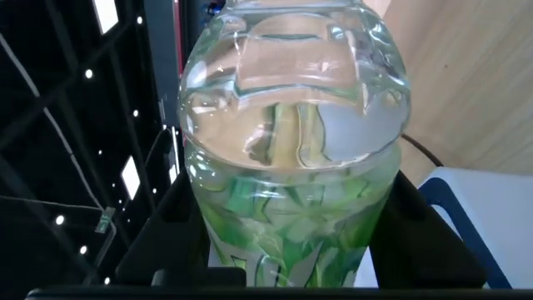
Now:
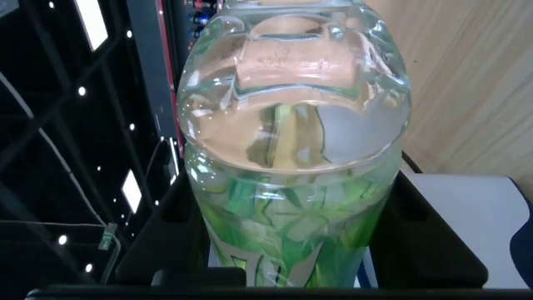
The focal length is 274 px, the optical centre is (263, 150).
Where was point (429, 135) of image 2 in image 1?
[453, 138]
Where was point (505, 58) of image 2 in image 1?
out of view
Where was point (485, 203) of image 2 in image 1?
[521, 199]
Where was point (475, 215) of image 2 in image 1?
[512, 208]
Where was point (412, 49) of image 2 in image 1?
[441, 55]
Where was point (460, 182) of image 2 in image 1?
[497, 179]
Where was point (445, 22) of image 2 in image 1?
[480, 31]
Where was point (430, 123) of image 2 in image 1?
[455, 127]
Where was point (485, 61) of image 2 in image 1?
[519, 69]
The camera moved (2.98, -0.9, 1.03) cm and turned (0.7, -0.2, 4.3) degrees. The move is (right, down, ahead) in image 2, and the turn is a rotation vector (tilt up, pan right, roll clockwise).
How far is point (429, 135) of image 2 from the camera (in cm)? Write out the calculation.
In image 1: (453, 138)
Lens distortion: small
Corrected for the turn = (453, 138) rotated by (-0.7, 0.2, -4.3) degrees = (453, 127)
Parallax in x = 453 − 429 = 24 px
Pixels from centre = 453 − 263 = 190 px
Depth = (focal length × move right − pixels from centre × move ahead) ÷ parallax = (274 × 2.98 − 190 × 1.03) ÷ 24 = (816.52 − 195.7) ÷ 24 = 620.82 ÷ 24 = 25.9 cm
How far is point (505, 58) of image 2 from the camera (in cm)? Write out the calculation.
In image 1: out of view, so can't triangulate
Depth by eye ≈ 17.9 cm
